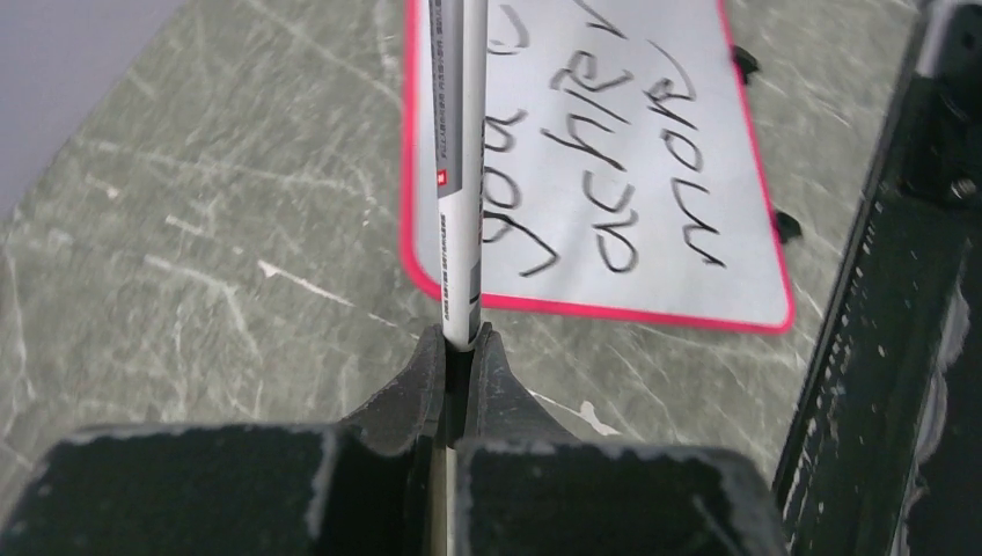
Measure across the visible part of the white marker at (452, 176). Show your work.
Actual size: about 1.0 cm
Endpoints: (434, 176), (482, 176)
Size in pixels = 482 - 434 = 48 px
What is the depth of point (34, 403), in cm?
41.3
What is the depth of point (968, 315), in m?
0.346
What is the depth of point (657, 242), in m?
0.301
